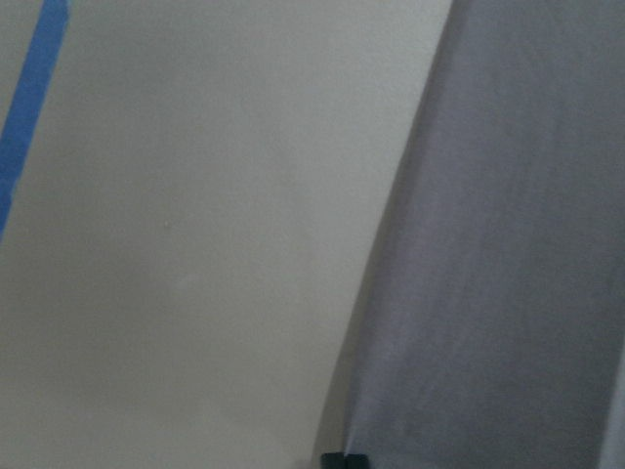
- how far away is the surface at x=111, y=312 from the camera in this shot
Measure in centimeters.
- 16.3cm.
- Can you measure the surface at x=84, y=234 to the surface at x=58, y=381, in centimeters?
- 5.2cm.
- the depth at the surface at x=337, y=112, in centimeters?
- 17.7cm.
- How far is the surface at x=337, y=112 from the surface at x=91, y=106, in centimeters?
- 9.1cm.
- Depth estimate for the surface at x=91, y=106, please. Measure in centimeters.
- 16.5cm.
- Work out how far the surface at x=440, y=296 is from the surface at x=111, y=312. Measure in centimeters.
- 12.6cm.
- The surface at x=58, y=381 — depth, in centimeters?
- 15.9cm.
